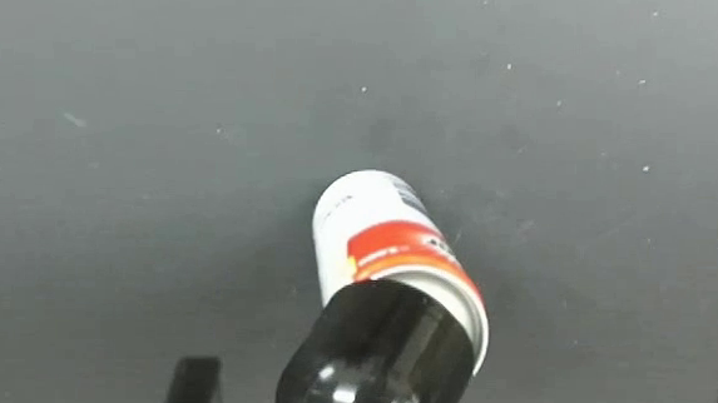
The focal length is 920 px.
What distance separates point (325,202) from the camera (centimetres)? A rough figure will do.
42 centimetres.
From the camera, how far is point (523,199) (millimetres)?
445 millimetres.
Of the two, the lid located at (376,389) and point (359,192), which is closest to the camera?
The lid located at (376,389).
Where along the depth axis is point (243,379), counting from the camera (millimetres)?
454 millimetres.
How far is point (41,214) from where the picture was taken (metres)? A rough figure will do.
0.42 metres.
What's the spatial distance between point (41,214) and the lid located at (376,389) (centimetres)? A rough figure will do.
23 centimetres.
